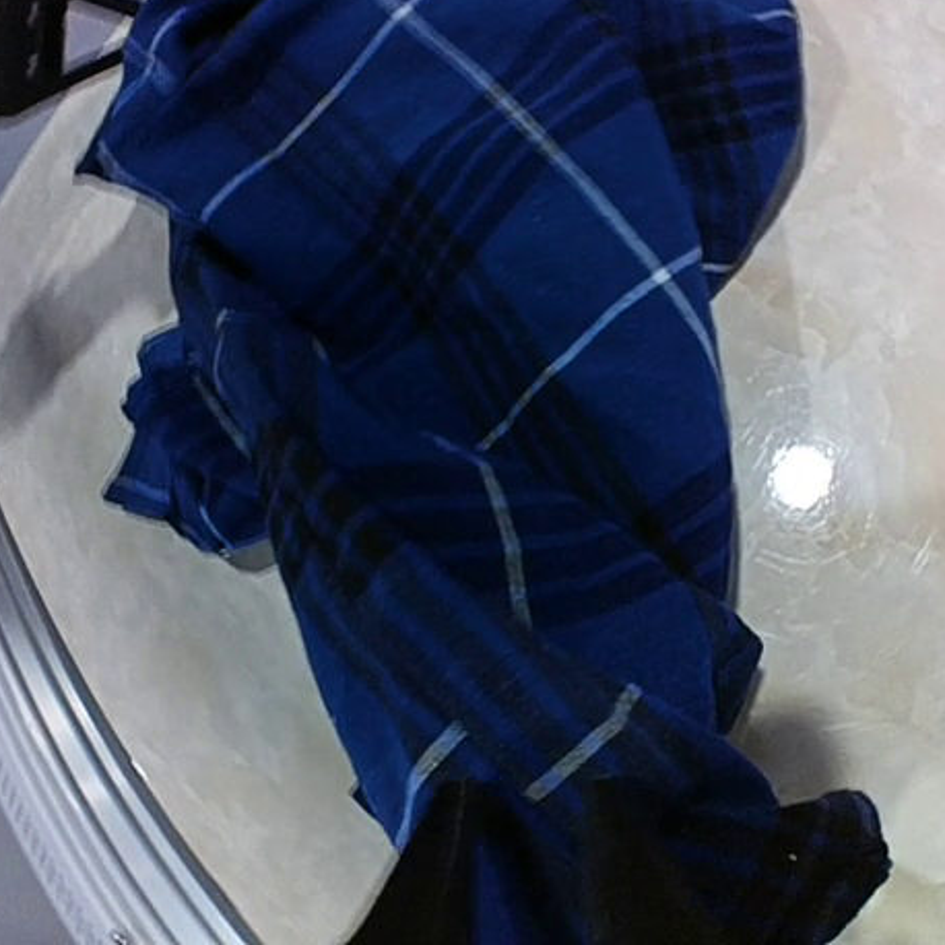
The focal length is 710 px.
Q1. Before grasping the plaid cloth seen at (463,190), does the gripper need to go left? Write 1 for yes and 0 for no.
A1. 1

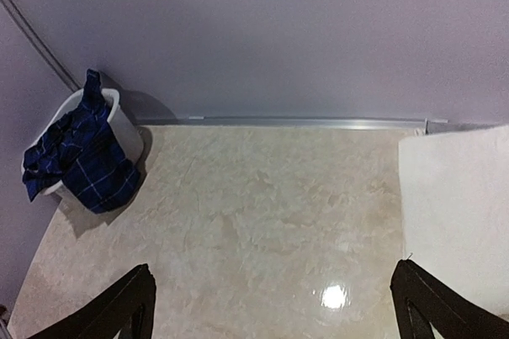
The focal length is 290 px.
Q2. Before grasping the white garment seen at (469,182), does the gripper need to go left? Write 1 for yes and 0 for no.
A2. 0

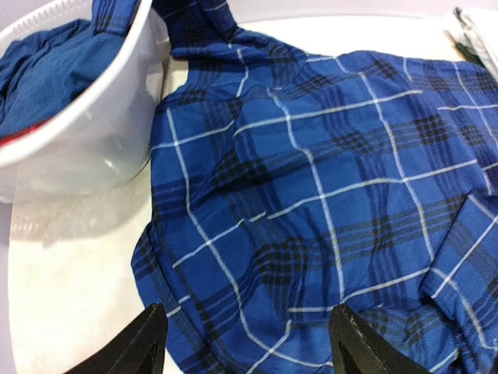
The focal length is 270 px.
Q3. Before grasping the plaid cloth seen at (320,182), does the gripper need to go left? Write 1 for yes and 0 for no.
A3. 0

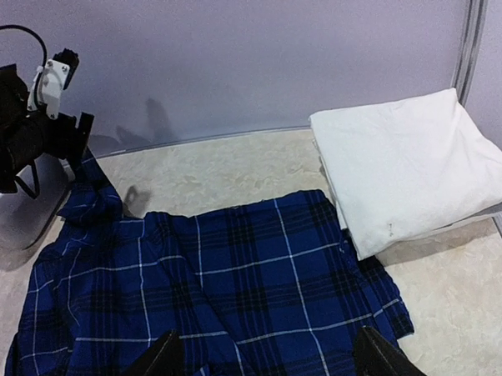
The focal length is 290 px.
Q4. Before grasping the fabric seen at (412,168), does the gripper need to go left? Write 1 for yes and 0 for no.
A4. 0

